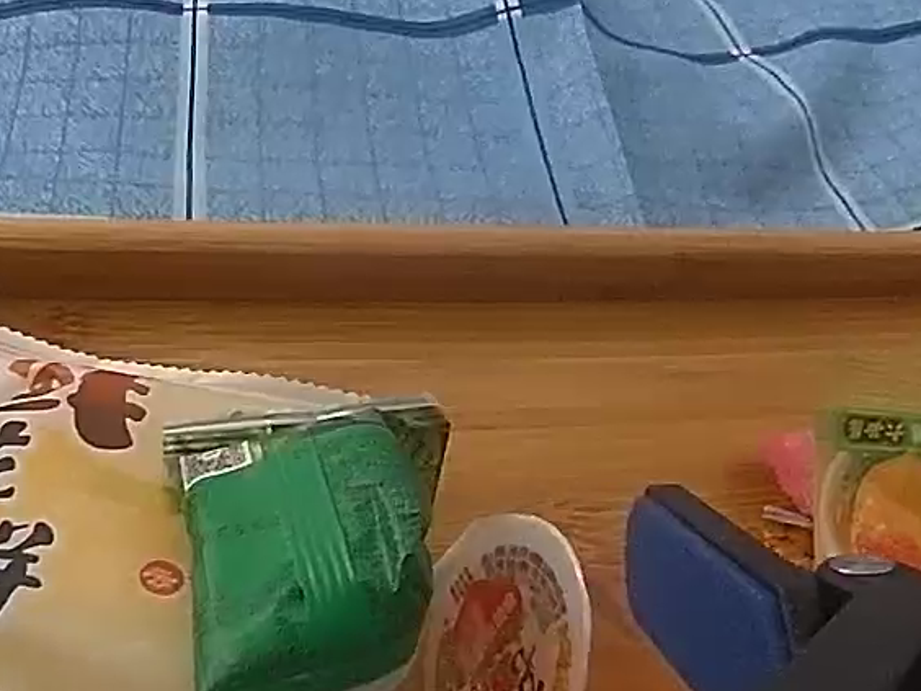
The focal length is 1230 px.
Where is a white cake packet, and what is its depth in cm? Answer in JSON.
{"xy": [54, 533], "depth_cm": 19.4}
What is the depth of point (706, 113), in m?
0.388
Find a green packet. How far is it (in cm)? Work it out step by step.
Pixel: (299, 566)
Endpoints: (191, 585), (431, 555)
Size in the image = √((431 - 191)² + (585 - 555)²) = 242 px
True size ≈ 3.7 cm
Depth = focal length · true size / size in the image = 1230 · 3.7 / 242 = 18.8 cm
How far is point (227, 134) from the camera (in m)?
0.363
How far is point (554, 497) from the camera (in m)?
0.256
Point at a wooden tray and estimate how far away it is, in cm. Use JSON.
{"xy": [430, 263], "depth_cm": 29.8}
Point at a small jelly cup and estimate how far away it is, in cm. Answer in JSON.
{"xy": [508, 655], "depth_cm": 19.0}
